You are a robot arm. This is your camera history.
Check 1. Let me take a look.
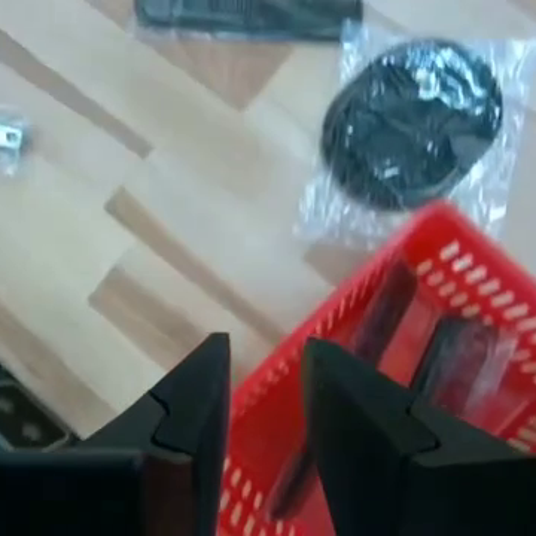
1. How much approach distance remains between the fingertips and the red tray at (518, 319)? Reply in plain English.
The remaining forward travel before the fingers are even with the red tray at (518, 319) is 3.1 in.
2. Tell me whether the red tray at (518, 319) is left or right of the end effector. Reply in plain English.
From the hand's current position, the red tray at (518, 319) is to the right.
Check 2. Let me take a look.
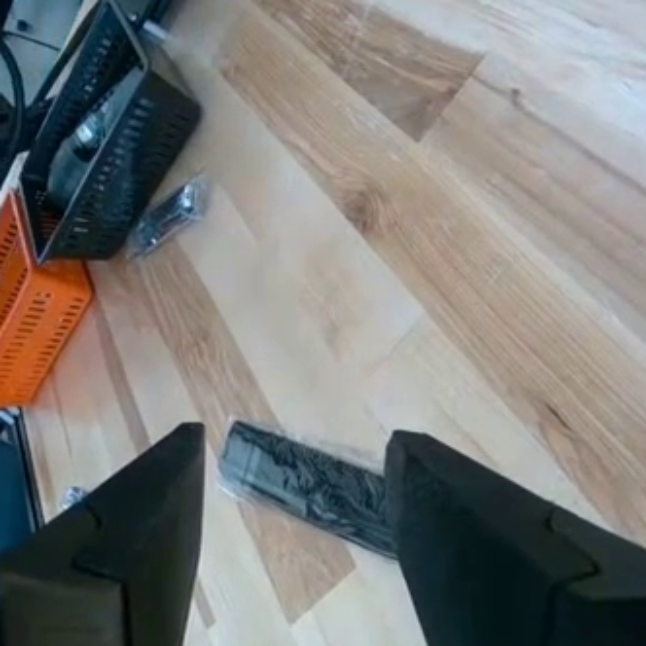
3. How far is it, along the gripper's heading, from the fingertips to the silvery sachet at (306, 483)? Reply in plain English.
To be level with the silvery sachet at (306, 483), the gripper must still advance 5.5 in.
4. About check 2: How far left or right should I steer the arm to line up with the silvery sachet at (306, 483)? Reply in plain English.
Taken left-right from the claw, the silvery sachet at (306, 483) is located 0.7 in right.
